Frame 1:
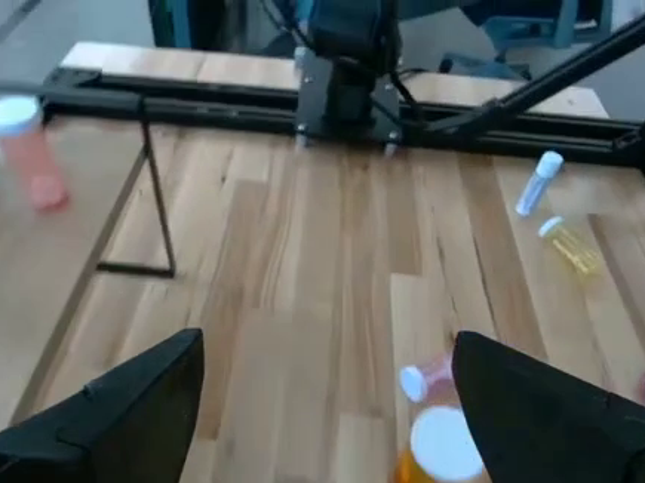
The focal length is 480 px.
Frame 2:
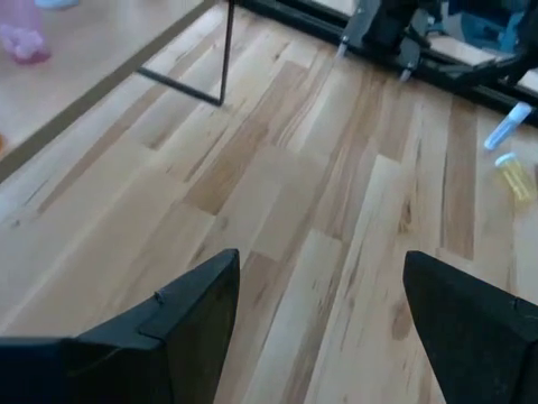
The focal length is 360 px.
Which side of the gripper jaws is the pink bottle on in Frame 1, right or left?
left
